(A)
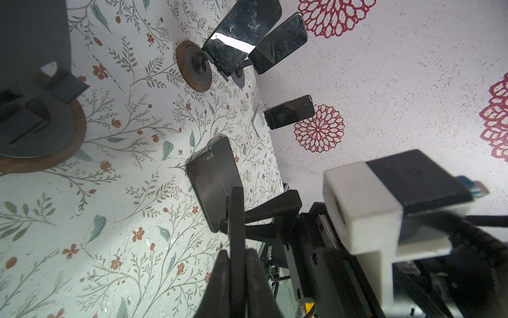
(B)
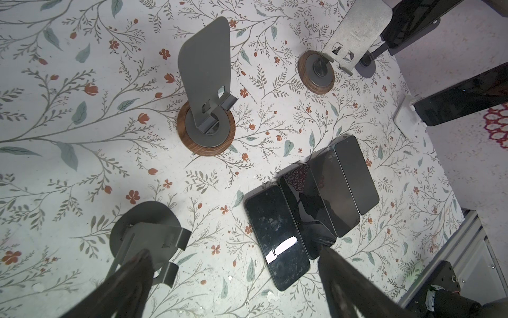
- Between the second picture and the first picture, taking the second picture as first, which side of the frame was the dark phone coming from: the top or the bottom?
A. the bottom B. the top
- A
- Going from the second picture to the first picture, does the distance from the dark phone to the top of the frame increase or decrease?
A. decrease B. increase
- A
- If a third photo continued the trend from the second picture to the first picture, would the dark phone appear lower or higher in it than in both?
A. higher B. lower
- A
